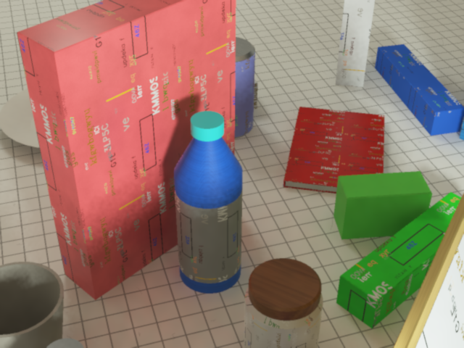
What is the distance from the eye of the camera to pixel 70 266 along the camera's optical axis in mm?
704

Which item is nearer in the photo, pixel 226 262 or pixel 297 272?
pixel 297 272

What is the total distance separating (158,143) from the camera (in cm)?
66.6

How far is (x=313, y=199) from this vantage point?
82.8 cm

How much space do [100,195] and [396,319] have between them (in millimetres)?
312

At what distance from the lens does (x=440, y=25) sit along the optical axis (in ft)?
3.98

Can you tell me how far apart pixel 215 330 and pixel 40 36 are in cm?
31.7

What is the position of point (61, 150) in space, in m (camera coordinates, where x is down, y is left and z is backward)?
(-0.020, 0.148, -0.598)

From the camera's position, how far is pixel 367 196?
73.7 cm

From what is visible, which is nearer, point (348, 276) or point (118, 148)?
point (118, 148)

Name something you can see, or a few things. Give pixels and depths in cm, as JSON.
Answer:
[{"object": "jar", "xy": [283, 305], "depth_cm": 55.9}, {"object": "block", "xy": [379, 203], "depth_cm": 74.4}]

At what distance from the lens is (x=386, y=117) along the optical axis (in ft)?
3.19

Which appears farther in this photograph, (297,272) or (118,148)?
(118,148)

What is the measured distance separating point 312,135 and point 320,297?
0.38m

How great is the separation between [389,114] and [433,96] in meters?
0.07

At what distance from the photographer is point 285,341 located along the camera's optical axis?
22.60 inches

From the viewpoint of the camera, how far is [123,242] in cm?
69.2

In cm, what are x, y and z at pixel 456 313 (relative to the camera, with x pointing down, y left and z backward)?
(9.3, -14.9, -45.9)
